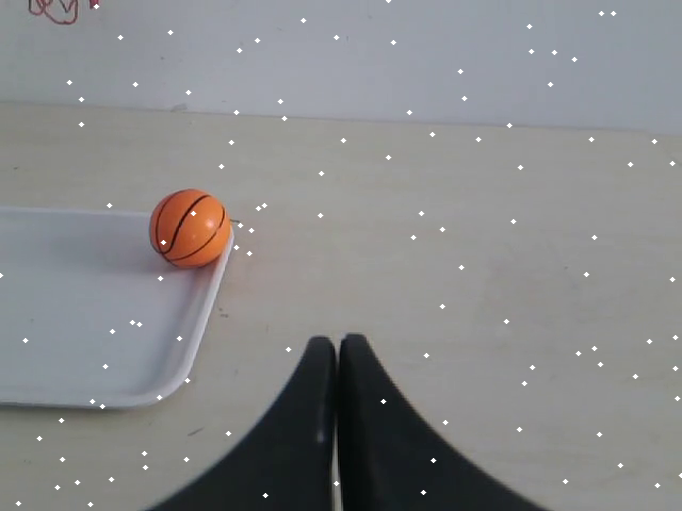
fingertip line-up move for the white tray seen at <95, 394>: 14.5 centimetres left / 13.1 centimetres down.
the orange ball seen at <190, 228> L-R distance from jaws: 10.5 centimetres left.
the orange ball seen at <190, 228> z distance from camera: 38.3 centimetres.
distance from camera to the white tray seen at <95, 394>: 32.0 centimetres.
